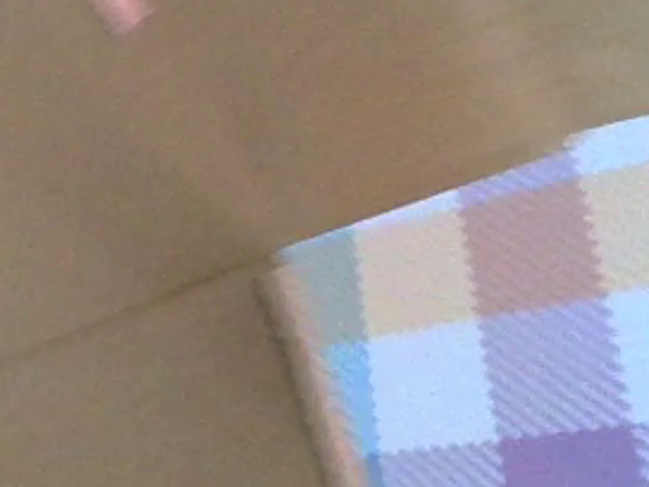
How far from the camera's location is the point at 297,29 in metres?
0.157

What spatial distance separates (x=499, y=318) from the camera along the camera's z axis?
719 millimetres

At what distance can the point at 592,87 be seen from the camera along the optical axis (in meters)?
0.153

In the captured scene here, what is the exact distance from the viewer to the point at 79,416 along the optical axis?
0.664ft

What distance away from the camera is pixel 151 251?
0.592 ft

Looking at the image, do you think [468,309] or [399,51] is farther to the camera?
[468,309]

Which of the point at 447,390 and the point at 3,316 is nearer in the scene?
the point at 3,316

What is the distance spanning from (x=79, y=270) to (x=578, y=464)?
54.7 cm

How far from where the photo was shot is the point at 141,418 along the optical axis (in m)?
0.198

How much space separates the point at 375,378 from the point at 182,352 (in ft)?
1.859

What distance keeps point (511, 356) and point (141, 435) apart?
53.7cm

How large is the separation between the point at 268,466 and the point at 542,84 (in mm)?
93

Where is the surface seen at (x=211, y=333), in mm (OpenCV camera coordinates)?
(-23, 18, 185)

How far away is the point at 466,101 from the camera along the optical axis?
0.517 feet

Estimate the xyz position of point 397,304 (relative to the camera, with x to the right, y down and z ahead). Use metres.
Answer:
(0.054, 0.047, 0.755)

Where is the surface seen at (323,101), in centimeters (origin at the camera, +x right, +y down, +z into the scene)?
(-0.1, -2.4, 16.1)

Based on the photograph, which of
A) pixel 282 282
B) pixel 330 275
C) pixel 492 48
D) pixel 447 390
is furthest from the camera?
pixel 330 275

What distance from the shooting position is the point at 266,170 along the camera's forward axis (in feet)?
0.553

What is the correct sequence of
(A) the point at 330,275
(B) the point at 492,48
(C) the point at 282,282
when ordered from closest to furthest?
(B) the point at 492,48 → (C) the point at 282,282 → (A) the point at 330,275

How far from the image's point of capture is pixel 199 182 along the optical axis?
17.2cm

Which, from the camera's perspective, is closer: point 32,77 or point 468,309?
point 32,77

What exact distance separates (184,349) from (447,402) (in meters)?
0.550

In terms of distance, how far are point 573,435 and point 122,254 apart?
1.801ft
